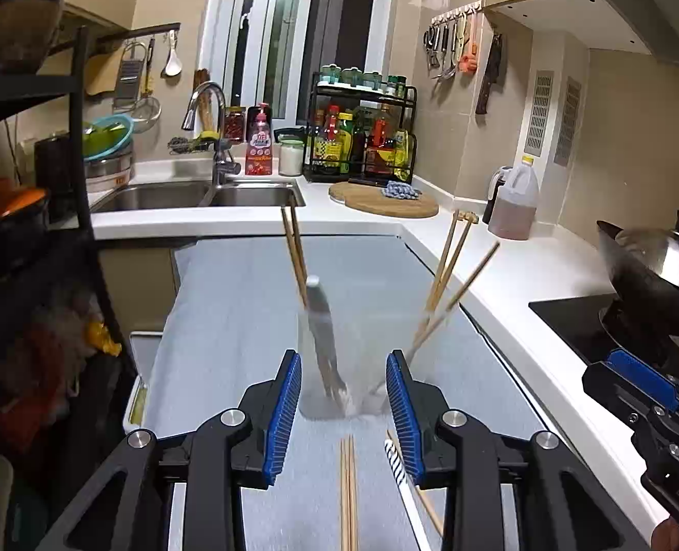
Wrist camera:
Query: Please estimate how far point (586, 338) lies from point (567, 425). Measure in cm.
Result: 19.5
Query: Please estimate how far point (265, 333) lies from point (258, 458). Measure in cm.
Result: 39.4
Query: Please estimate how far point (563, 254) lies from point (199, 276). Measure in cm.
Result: 96.4
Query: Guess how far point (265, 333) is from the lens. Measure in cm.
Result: 44.8
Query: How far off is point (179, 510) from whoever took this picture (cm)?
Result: 20.1
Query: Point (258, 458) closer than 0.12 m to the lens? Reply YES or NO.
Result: YES
